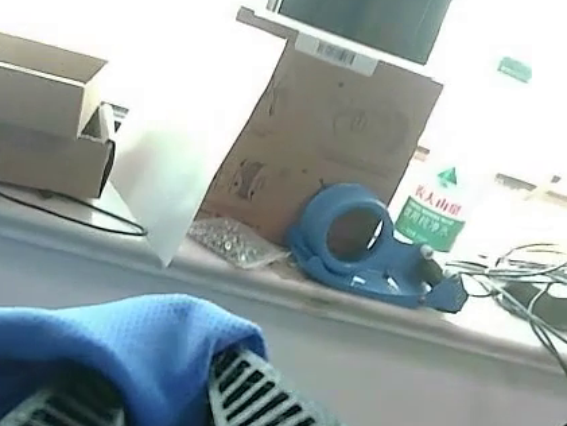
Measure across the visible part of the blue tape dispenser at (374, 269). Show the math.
True span: about 14.1 cm
Edge pixels: (307, 203), (414, 308)
Apparent span = sqrt((414 - 307)^2 + (308 - 203)^2) = 150 px
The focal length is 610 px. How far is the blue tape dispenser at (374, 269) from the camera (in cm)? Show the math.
Depth = focal length * true span / apparent span = 610 * 14.1 / 150 = 57.3 cm
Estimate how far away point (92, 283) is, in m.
0.50
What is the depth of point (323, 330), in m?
0.57
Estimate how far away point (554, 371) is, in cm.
61.4
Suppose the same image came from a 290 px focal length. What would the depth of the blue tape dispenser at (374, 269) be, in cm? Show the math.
Depth = focal length * true span / apparent span = 290 * 14.1 / 150 = 27.3 cm
